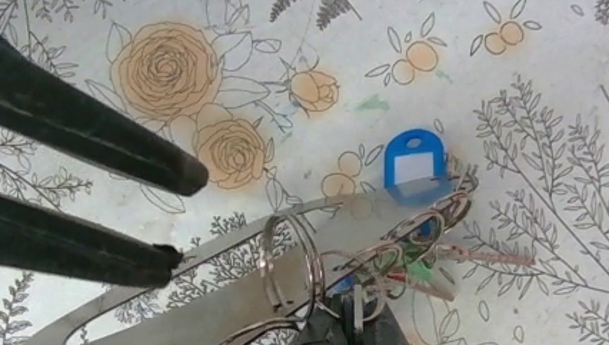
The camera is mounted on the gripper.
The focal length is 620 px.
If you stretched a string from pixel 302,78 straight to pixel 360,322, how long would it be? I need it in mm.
About 141 mm, straight-line.

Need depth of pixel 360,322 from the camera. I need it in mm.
Maybe 121 mm.

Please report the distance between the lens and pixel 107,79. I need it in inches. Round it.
Looks like 10 in.

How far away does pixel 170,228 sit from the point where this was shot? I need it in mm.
About 236 mm.

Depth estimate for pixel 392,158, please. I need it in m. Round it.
I'd estimate 0.23 m.

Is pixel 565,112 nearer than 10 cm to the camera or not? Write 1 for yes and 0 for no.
0

